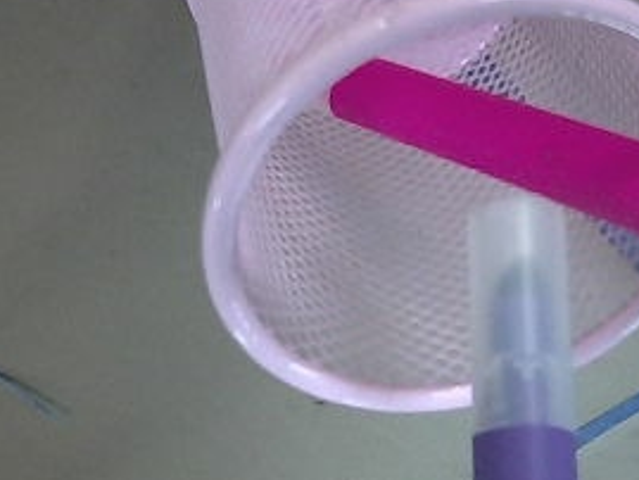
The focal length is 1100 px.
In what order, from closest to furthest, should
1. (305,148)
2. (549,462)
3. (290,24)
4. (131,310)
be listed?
1. (549,462)
2. (290,24)
3. (305,148)
4. (131,310)

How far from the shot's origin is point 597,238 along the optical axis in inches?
8.27

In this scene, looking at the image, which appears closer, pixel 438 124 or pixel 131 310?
pixel 438 124

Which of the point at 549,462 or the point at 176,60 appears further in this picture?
the point at 176,60

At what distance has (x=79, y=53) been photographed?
25.9 cm

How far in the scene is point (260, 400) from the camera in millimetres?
350

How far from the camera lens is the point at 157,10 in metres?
0.26

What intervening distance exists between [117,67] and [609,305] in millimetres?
128

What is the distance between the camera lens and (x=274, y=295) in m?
0.20

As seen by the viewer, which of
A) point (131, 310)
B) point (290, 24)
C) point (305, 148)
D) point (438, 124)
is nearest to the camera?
point (290, 24)

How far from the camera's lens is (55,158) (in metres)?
0.28

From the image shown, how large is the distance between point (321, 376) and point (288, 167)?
0.05m

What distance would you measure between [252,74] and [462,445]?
9.35 inches

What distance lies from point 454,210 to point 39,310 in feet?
0.43

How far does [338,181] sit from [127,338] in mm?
112

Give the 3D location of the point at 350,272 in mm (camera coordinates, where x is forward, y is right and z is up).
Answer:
(223, 6, -6)

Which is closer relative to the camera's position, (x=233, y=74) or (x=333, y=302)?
(x=233, y=74)

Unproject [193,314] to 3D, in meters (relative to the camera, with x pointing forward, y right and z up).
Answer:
(0.320, -0.035, -0.021)

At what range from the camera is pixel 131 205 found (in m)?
0.29

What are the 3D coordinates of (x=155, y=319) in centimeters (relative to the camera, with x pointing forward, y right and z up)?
(31.9, -4.6, -2.2)

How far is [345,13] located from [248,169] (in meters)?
0.03

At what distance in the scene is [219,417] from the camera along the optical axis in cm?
35.2

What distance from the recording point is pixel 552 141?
0.19m
